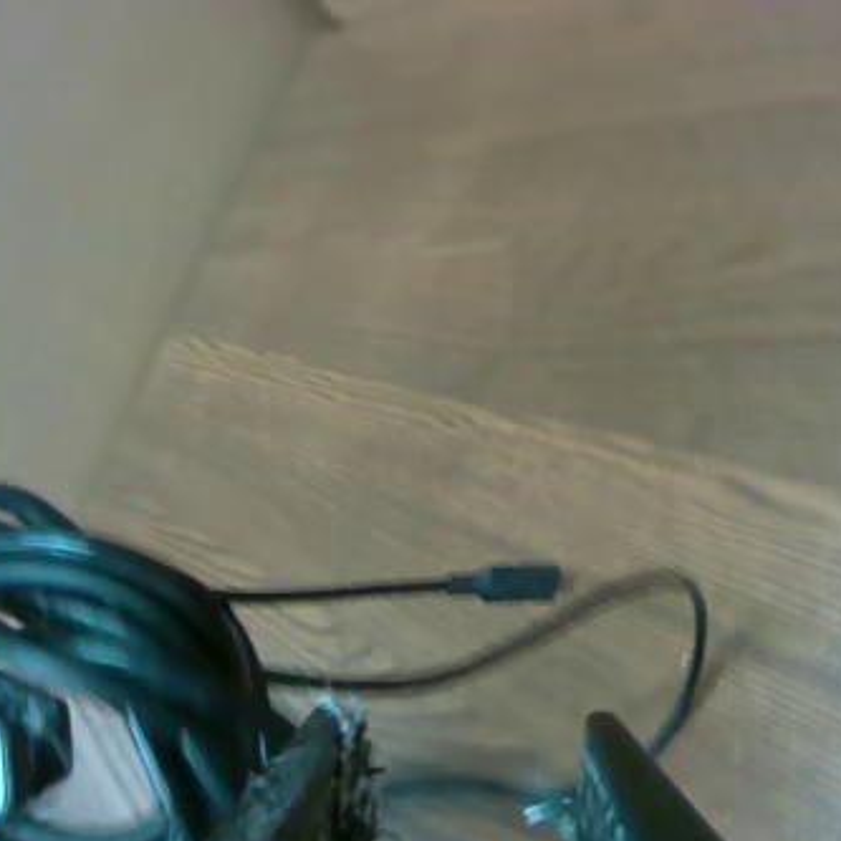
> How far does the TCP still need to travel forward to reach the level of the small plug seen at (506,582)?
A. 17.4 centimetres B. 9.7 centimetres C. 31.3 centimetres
C
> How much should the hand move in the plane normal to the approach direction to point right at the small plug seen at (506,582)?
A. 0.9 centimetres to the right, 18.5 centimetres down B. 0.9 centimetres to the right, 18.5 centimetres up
A
